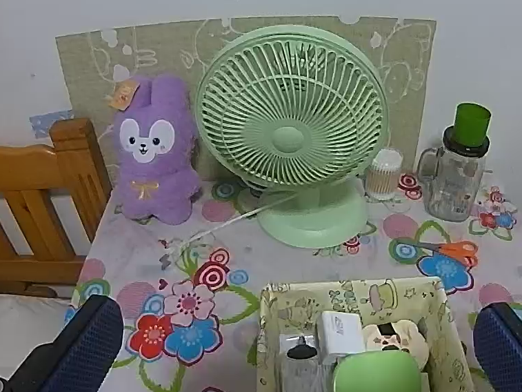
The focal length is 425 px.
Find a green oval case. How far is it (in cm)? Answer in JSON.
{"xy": [377, 378], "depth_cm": 37.9}
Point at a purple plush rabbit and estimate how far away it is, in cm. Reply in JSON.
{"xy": [153, 154], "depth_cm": 59.9}
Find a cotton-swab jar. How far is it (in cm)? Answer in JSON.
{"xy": [385, 175], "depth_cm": 67.3}
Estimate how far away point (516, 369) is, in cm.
8.4
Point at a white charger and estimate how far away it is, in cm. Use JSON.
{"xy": [340, 332], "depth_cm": 43.0}
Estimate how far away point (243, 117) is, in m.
0.444
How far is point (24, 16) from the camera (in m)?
0.533
